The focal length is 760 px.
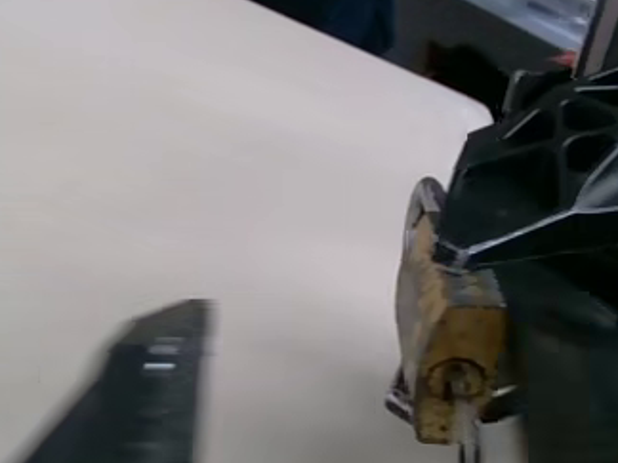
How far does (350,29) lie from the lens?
0.742m

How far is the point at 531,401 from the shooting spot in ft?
0.293

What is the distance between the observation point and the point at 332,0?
2.307 ft

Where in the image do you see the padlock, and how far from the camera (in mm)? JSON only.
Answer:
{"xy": [443, 338], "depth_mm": 97}

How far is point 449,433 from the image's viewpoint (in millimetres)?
103

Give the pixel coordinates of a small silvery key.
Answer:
[468, 462]

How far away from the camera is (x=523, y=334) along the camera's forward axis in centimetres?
9.3

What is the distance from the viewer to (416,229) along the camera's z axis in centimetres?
11.8

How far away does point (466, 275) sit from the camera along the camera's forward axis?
0.102m

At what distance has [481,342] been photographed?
97 millimetres
